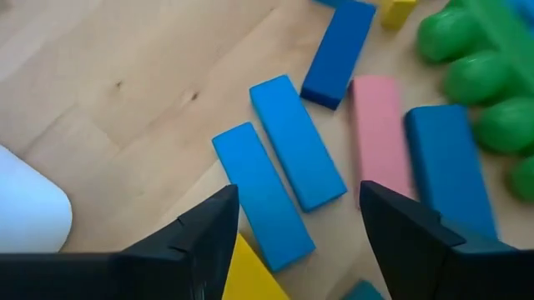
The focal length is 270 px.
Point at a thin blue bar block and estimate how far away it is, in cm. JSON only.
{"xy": [314, 177], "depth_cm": 14.2}
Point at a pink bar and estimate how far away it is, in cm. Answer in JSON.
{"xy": [380, 153], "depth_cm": 14.5}
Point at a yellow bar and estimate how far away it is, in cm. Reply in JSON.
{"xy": [251, 282], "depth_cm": 12.7}
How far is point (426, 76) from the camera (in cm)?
17.3
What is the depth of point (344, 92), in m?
0.156
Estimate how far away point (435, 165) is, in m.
0.143
